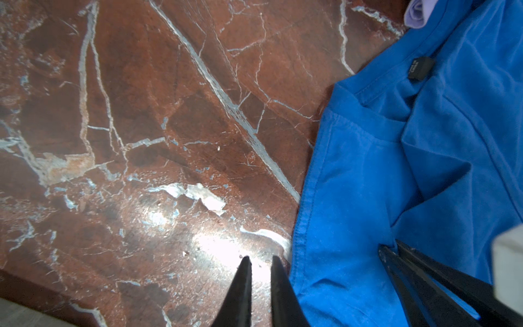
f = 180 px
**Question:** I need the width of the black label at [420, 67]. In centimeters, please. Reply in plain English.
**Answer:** The black label at [420, 67] has a width of 1.5 cm.

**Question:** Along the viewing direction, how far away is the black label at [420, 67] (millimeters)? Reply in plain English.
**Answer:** From where the picture was taken, the black label at [420, 67] is about 143 mm away.

